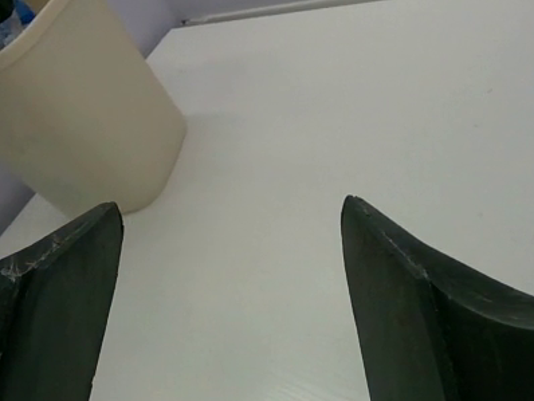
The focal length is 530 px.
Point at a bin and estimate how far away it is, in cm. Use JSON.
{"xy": [66, 105], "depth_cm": 55.9}
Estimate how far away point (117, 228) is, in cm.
14.3
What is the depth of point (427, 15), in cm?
68.3
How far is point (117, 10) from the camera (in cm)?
99.1
